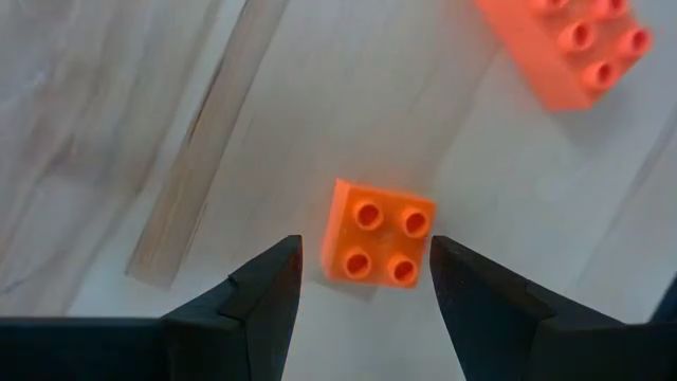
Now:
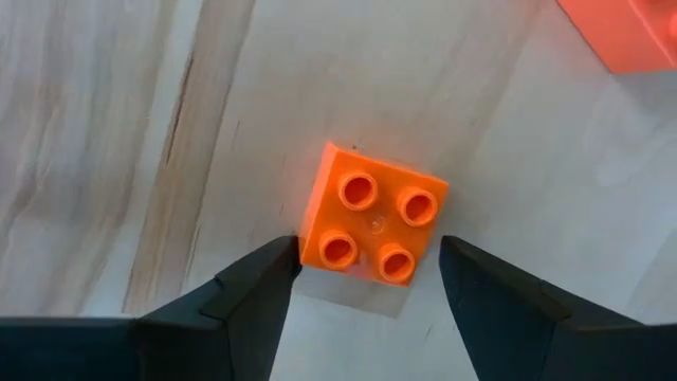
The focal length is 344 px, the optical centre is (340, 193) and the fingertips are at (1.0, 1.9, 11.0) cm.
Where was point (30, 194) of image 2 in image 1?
[64, 156]
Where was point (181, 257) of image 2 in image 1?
[187, 228]
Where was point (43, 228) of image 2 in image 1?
[71, 187]
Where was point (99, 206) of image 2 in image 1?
[123, 176]
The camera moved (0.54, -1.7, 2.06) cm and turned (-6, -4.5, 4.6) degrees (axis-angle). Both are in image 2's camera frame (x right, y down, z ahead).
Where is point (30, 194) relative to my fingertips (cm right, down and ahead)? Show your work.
Same point in image 1: (64, 156)
Lens distortion: small
With the camera's turn undone = (64, 156) rotated by (6, 4.5, -4.6) degrees = (99, 143)
Shift in x = 99 − 30 = 69 px
Pixels from centre = 99 − 340 = -241 px
Depth = (focal length × move right − pixels from centre × move ahead) ÷ shift = (344 × 0.54 − (-241) × 2.06) ÷ 69 = (185.76 − (-496.46)) ÷ 69 = 682.22 ÷ 69 = 9.9 cm
Right of the camera ≈ -9.1 cm
Down from the camera ≈ 0.0 cm
From the fingertips = (right, down, depth) − fingertips = (-9.1, 0.0, 9.9) − (1.0, 1.9, 11.0) = (-10.1, -1.9, -1.1) cm
Between the fingers? no
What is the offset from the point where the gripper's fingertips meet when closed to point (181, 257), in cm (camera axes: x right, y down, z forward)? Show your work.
Same point in image 1: (187, 228)
Lens distortion: small
With the camera's turn undone = (187, 228) rotated by (6, 4.5, -4.6) degrees = (221, 202)
Shift in y = 202 − 257 = -55 px
Pixels from centre = 202 − 193 = 9 px
Depth = (focal length × move down − pixels from centre × move ahead) ÷ shift = (344 × (-1.7) − 9 × 2.06) ÷ (-55) = (-584.8 − 18.54) ÷ (-55) = -603.34 ÷ (-55) = 11.0 cm
Right of the camera = (x − centre x) × depth ÷ focal length = (181 − 340) × 11.0 ÷ 344 = -5.1 cm
Down from the camera = (y − centre y) × depth ÷ focal length = (257 − 193) × 11.0 ÷ 344 = 2.0 cm
From the fingertips = (right, down, depth) − fingertips = (-5.1, 2.0, 11.0) − (1.0, 1.9, 11.0) = (-6.1, 0.1, 0.0) cm
Between the fingers? no
